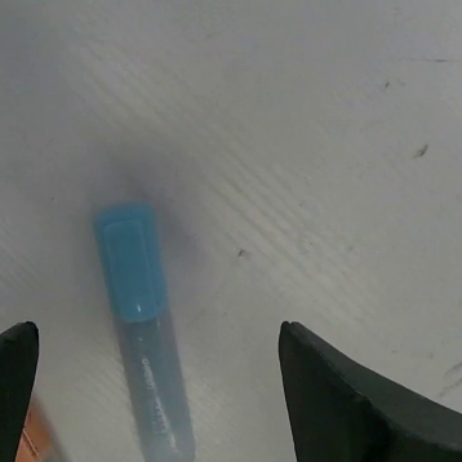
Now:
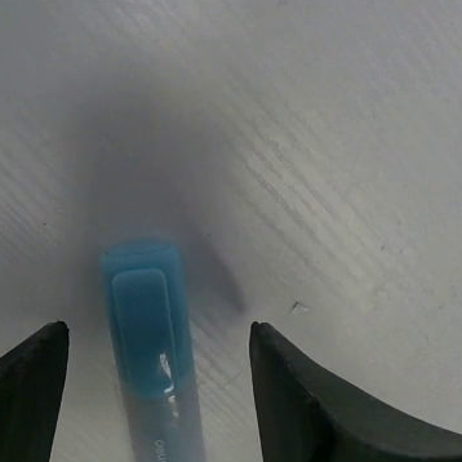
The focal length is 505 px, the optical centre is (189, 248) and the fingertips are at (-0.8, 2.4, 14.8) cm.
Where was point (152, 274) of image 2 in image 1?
[132, 224]
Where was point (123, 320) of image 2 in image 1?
[111, 258]
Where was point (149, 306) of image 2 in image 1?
[130, 247]
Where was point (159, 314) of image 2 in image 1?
[138, 254]
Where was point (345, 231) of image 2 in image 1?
[271, 193]
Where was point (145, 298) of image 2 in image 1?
[127, 242]
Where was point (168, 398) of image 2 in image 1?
[149, 323]
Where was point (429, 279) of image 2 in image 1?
[338, 227]
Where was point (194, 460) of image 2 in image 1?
[173, 375]
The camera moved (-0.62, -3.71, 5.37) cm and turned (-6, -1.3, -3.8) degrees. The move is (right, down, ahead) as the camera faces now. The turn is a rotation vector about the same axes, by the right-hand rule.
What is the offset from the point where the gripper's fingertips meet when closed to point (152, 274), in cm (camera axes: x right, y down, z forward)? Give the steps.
Same point in image 1: (132, 224)
Lens distortion: small
Without the rotation = (132, 224) rotated by (6, 1.3, 3.8) degrees = (147, 167)
Shift in y = 167 − 274 = -107 px
Pixels from centre = 167 − 248 = -81 px
Depth = (focal length × move down − pixels from centre × move ahead) / shift = (505 × (-3.71) − (-81) × 5.37) / (-107) = (-1873.55 − (-434.97)) / (-107) = -1438.58 / (-107) = 13.4 cm
Right of the camera = (x − centre x) × depth / focal length = (152 − 189) × 13.4 / 505 = -1.0 cm
Down from the camera = (y − centre y) × depth / focal length = (274 − 248) × 13.4 / 505 = 0.7 cm
From the fingertips = (right, down, depth) − fingertips = (-1.0, 0.7, 13.4) − (-0.8, 2.4, 14.8) = (-0.2, -1.7, -1.4) cm
Is that point where the fingertips would close? no
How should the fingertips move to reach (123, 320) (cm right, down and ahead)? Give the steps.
Same point in image 1: (111, 258)
Lens distortion: small
Without the rotation = (111, 258) rotated by (6, 1.3, 3.8) degrees = (124, 200)
Shift in y = 200 − 320 = -120 px
Pixels from centre = 200 − 248 = -48 px
Depth = (focal length × move down − pixels from centre × move ahead) / shift = (505 × (-3.71) − (-48) × 5.37) / (-120) = (-1873.55 − (-257.76)) / (-120) = -1615.79 / (-120) = 13.5 cm
Right of the camera = (x − centre x) × depth / focal length = (123 − 189) × 13.5 / 505 = -1.8 cm
Down from the camera = (y − centre y) × depth / focal length = (320 − 248) × 13.5 / 505 = 1.9 cm
From the fingertips = (right, down, depth) − fingertips = (-1.8, 1.9, 13.5) − (-0.8, 2.4, 14.8) = (-1.0, -0.5, -1.3) cm
Is that point where the fingertips would close? maybe
